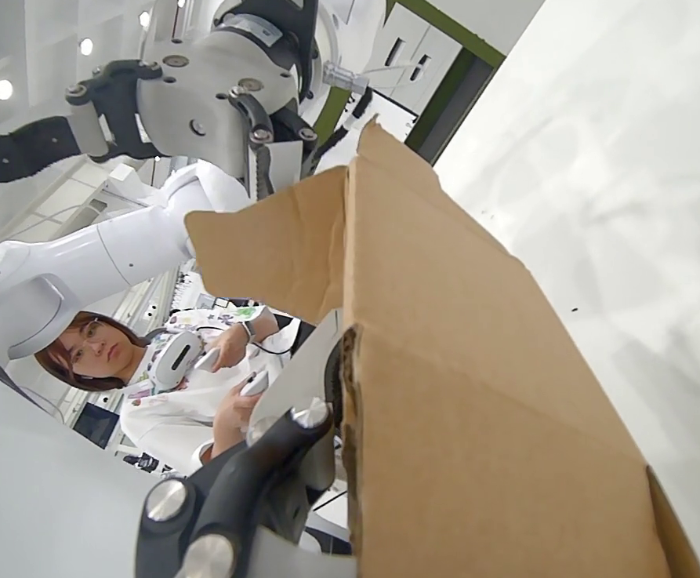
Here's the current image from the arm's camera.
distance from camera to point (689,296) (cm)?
18.7
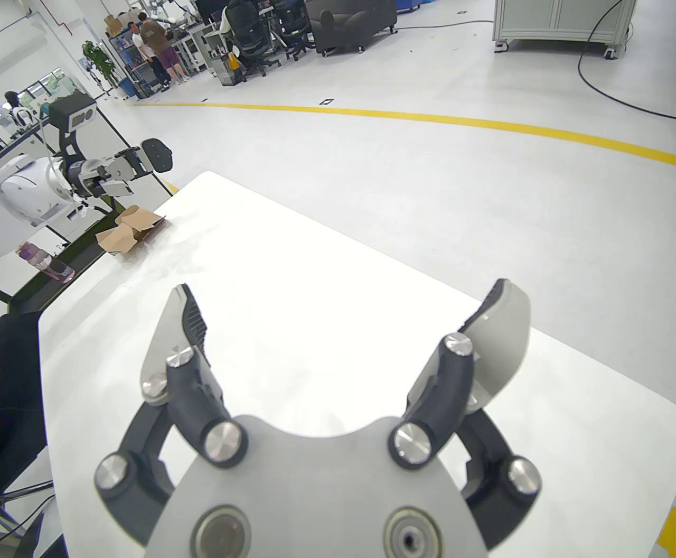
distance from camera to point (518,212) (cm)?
109.5
